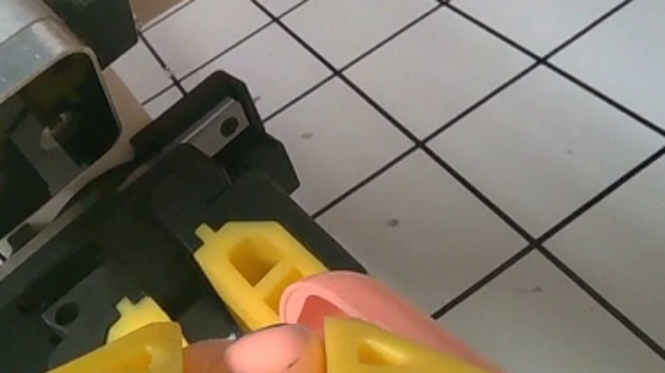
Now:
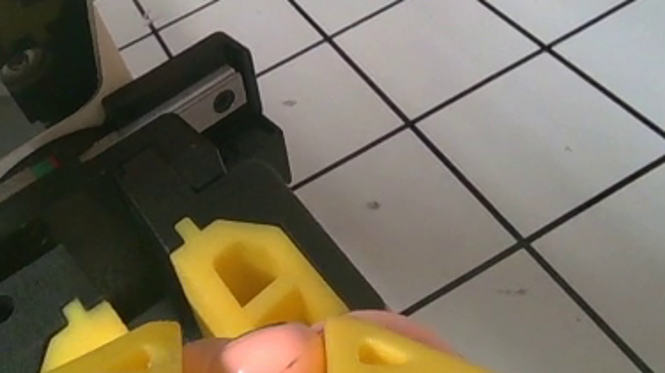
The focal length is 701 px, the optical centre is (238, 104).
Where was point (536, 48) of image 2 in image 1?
[532, 62]
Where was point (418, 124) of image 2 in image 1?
[428, 144]
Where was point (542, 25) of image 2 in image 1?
[536, 40]
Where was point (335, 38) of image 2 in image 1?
[344, 71]
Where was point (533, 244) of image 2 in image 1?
[544, 245]
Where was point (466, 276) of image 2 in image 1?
[483, 280]
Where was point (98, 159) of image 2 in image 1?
[129, 186]
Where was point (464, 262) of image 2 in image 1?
[481, 267]
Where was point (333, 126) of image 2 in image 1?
[349, 153]
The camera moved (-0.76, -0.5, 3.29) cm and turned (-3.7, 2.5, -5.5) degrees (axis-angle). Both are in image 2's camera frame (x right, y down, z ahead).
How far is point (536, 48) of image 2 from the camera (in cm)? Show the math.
Same point in image 1: (532, 62)
Lens distortion: small
Corrected for the turn = (532, 62) rotated by (3.7, -2.5, 5.5) degrees = (503, 44)
Shift in x = 503 - 536 = -33 px
Pixels from centre = 503 - 238 = 265 px
Depth = (focal length × move right - pixels from centre × move ahead) / shift = (701 × (-0.76) - 265 × 3.29) / (-33) = (-532.76 - 871.85) / (-33) = -1404.61 / (-33) = 42.6 cm
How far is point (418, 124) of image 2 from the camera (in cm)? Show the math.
Same point in image 1: (428, 144)
Lens distortion: small
Corrected for the turn = (428, 144) rotated by (3.7, -2.5, 5.5) degrees = (393, 115)
Shift in x = 393 - 418 = -25 px
Pixels from centre = 393 - 238 = 155 px
Depth = (focal length × move right - pixels from centre × move ahead) / shift = (701 × (-0.76) - 155 × 3.29) / (-25) = (-532.76 - 509.95) / (-25) = -1042.71 / (-25) = 41.7 cm
